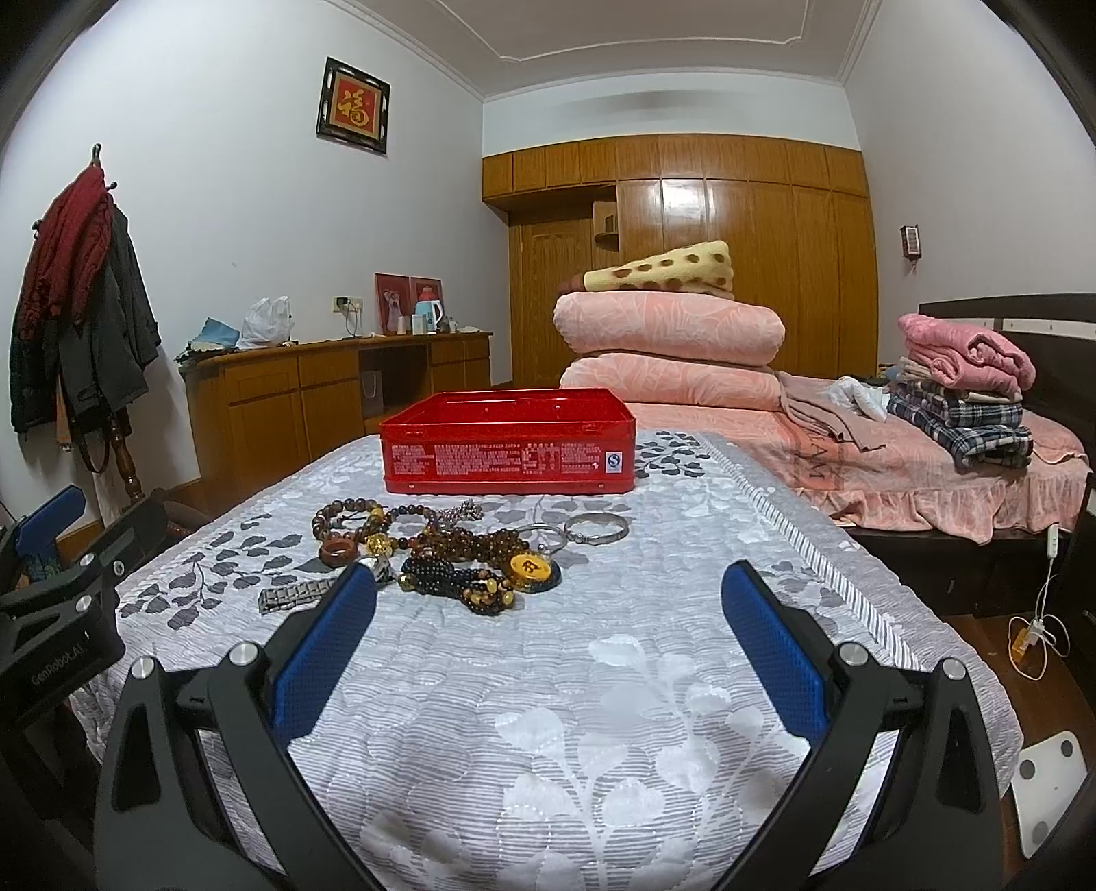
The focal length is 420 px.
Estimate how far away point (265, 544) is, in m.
0.278
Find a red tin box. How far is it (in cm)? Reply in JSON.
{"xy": [507, 446], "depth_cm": 37.8}
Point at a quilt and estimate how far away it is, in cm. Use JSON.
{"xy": [548, 720], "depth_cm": 14.1}
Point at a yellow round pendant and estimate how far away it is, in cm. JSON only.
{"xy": [529, 566], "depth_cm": 25.5}
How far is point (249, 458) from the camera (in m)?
1.373
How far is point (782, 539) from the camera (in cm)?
27.8
